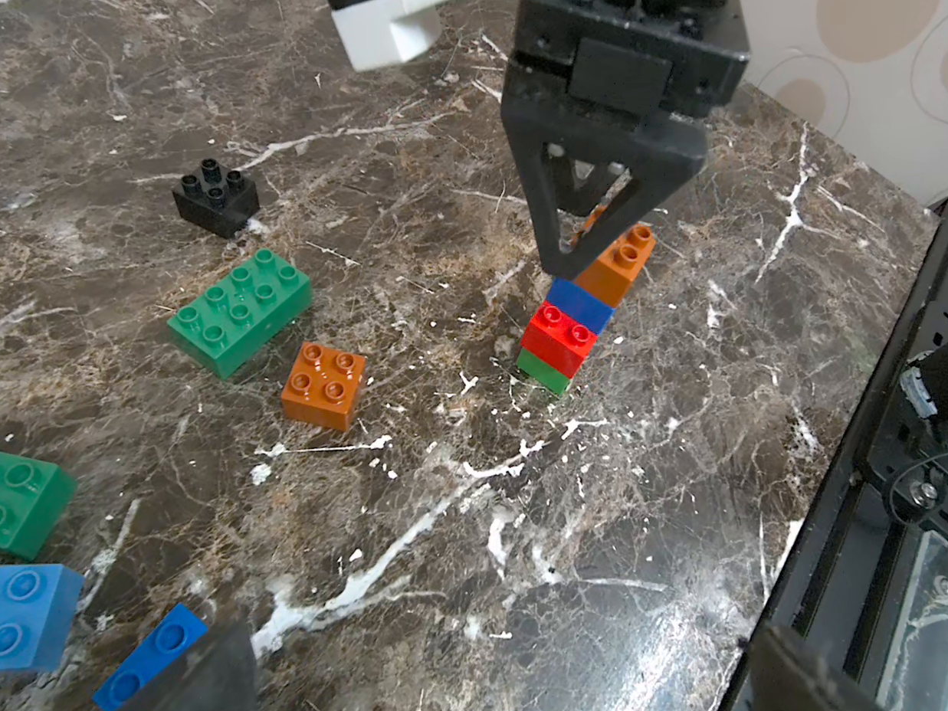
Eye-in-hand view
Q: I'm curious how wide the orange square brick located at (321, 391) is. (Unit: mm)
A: 33 mm.
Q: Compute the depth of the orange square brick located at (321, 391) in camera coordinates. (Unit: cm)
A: 24.8 cm.
